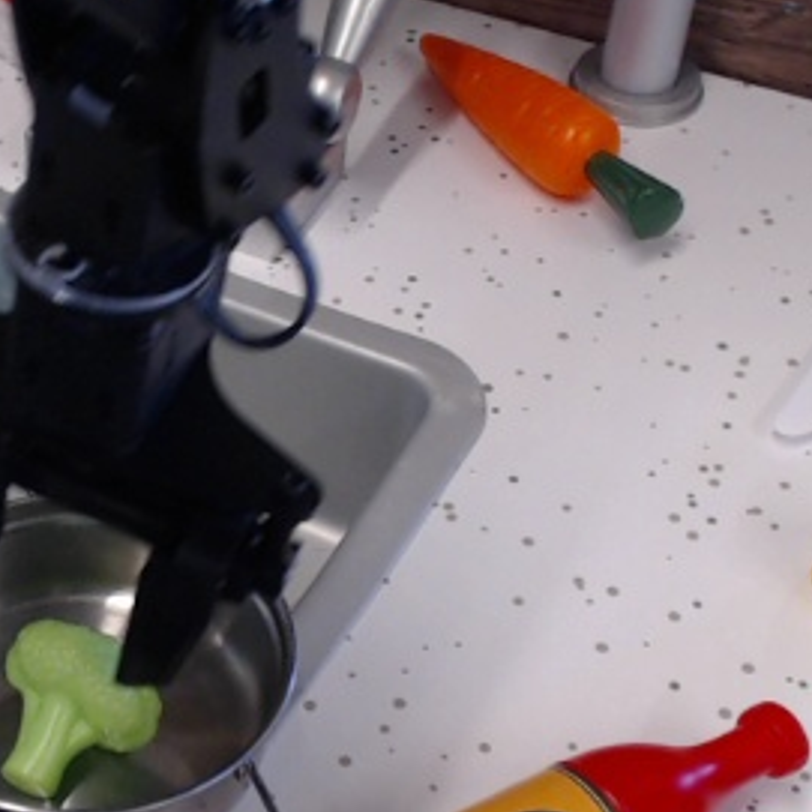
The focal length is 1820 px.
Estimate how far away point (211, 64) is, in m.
0.281
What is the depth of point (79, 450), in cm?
35.9
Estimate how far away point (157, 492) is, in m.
0.379
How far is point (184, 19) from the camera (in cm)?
27.2
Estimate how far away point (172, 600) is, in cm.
37.4
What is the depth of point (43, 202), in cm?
32.6
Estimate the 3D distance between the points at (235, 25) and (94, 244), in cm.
5.7
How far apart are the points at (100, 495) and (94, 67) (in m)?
0.099
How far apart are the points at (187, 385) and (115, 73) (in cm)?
8.3
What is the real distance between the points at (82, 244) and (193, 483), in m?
0.058
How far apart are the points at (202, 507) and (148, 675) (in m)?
0.048
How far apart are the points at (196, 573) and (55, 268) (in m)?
0.074
